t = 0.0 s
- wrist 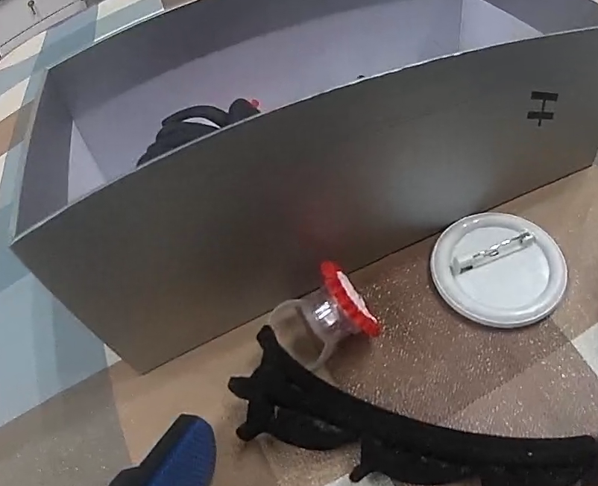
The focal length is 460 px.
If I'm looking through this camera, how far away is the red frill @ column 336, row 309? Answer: Looks like 114 mm.
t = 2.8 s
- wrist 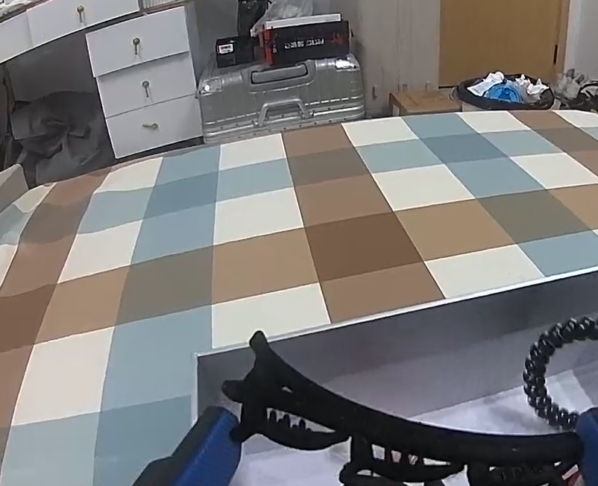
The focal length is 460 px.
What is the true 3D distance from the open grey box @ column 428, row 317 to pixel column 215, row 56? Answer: Close to 1351 mm.
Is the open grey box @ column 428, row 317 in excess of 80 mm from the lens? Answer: Yes
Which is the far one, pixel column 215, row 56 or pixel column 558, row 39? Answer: pixel column 558, row 39
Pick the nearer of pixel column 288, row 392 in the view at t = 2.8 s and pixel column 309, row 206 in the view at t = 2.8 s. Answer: Looks like pixel column 288, row 392 in the view at t = 2.8 s.
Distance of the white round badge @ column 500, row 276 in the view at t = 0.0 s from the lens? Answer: Roughly 126 mm from the viewpoint.
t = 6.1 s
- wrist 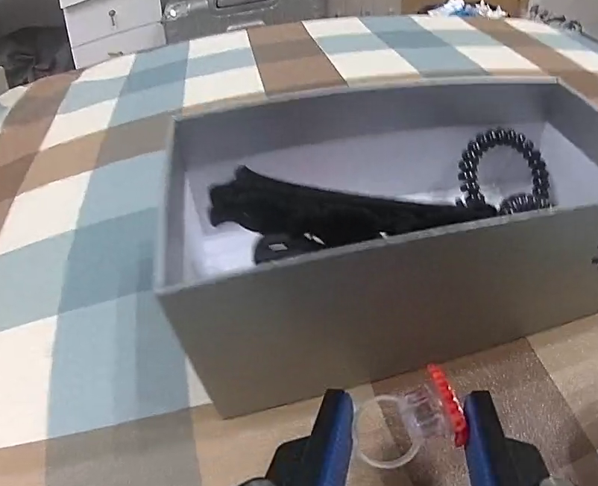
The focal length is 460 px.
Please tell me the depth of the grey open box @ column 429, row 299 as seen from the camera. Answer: Roughly 128 mm from the viewpoint.
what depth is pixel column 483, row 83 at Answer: Roughly 191 mm.
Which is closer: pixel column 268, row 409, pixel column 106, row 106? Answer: Pixel column 268, row 409, I think.
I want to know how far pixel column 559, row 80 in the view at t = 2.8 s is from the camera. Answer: Approximately 1834 mm.
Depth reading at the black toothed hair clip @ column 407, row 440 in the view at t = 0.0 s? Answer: Maybe 94 mm.
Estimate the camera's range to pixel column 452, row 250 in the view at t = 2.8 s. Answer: Maybe 273 mm.
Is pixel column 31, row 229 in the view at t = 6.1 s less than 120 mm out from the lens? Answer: No
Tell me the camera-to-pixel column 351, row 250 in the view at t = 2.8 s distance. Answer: It's about 287 mm away.
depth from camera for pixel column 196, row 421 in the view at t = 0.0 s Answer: Estimated at 103 mm.
